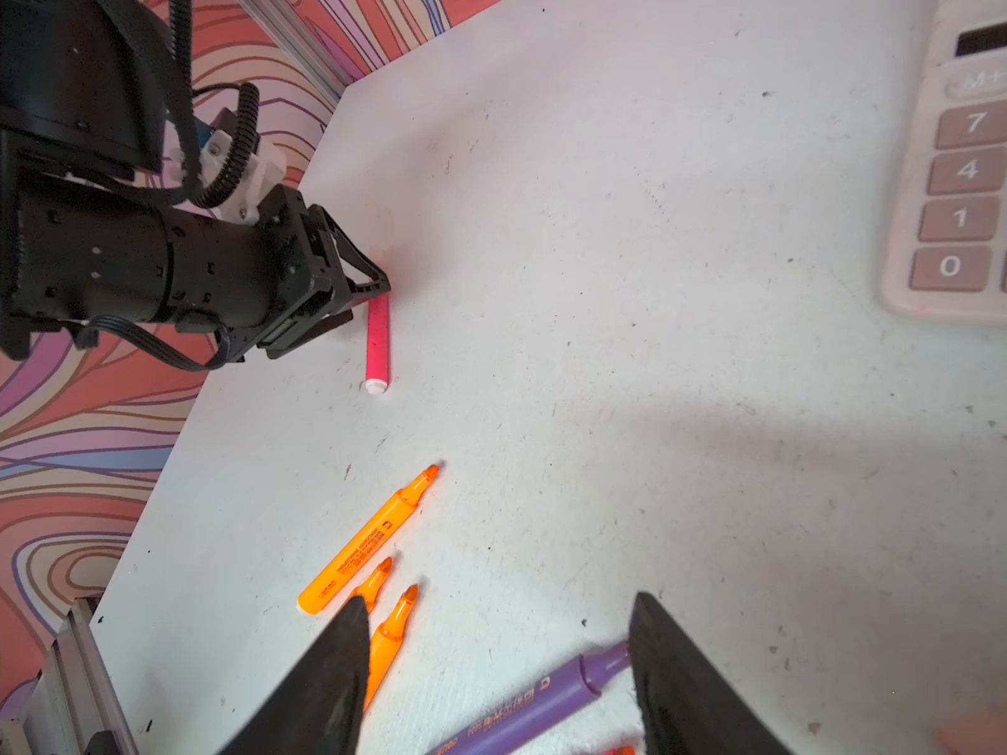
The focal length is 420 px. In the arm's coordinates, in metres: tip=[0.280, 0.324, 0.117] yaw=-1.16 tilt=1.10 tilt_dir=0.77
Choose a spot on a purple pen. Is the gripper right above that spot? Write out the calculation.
Purple pen: at (568, 687)
Where the gripper would land: (631, 623)
Offset right in the image: about -0.023 m
Offset up in the image: about -0.020 m
Image right, in the arm's axes = (cos(yaw), sin(yaw)) = (cos(-1.16), sin(-1.16)) = (0.399, -0.917)
Image up, in the arm's axes = (-sin(yaw), cos(yaw)) = (0.917, 0.399)
Move = offset right * image right + offset up * image up = -0.023 * (0.399, -0.917) + (-0.020) * (0.917, 0.399) = (-0.028, 0.013) m
New position = tip + move = (0.280, 0.324) + (-0.028, 0.013) = (0.252, 0.337) m
Distance to move = sqrt((-0.028)^2 + 0.013^2) = 0.031 m
Lined up (within 0.02 m)? 0.031 >= 0.02, so no
